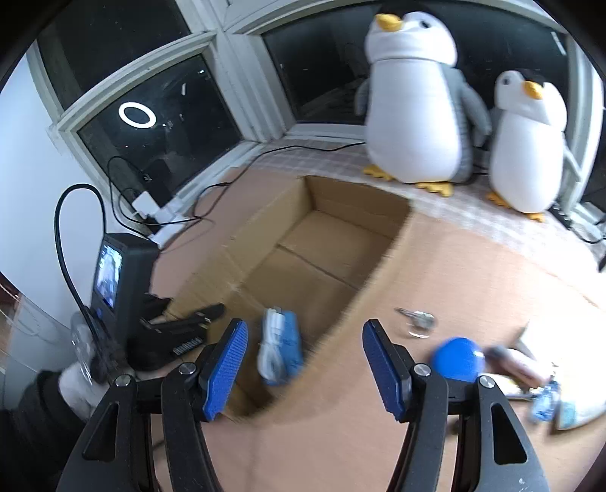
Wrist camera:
1. The surface at [387, 309]: less than 110 millimetres from camera? Answer yes or no.
no
2. Distance of the surface at [181, 93] from the lens? I need it in mm.
403 millimetres
3. From the camera, how far is the surface at [346, 171]? I need it in mm.
400 millimetres
4. 160 millimetres — is the surface at [322, 316] closer than that to the camera? Answer yes or no.
no
5. Measure the straight-line distance from the surface at [176, 209] to the surface at [233, 213]. I need it in mm.
154 millimetres
6. Could you estimate how far the surface at [176, 209] is from the camera? I need it in mm.
451 millimetres
